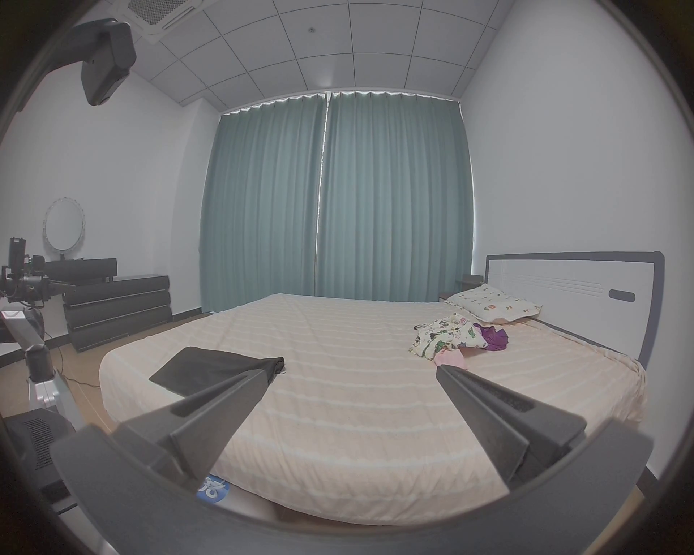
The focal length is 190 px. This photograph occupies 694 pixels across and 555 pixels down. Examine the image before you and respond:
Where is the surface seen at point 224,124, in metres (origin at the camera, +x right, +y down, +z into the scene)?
(-1.769, -2.237, 1.925)

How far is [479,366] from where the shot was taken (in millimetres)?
522

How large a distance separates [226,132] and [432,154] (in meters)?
2.729

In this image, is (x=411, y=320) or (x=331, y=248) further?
(x=331, y=248)

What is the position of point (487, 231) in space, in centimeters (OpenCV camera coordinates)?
(137.1, -46.0, 153.0)

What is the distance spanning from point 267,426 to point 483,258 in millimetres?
2073

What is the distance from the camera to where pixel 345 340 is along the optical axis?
30.04 inches

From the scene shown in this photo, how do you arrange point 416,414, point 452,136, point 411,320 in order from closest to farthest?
point 416,414 → point 411,320 → point 452,136

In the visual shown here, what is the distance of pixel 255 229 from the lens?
202.0 centimetres

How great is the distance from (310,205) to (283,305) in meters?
1.170

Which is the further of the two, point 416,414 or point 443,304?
point 443,304

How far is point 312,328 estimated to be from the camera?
87.8 centimetres

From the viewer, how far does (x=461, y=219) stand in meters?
1.797

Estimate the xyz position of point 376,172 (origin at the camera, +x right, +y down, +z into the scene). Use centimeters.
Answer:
(31.6, -112.9, 183.8)

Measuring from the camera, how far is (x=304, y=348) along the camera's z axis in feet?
2.173

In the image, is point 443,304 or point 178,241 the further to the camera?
point 178,241

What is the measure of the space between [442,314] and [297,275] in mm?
1488

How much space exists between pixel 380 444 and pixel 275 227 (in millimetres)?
2114

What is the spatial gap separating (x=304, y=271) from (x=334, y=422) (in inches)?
69.85

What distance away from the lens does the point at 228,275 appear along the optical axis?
6.940ft

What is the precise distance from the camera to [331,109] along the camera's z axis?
179.1 centimetres

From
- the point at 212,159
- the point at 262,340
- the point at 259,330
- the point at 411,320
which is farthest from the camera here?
the point at 212,159

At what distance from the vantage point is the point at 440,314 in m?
1.176
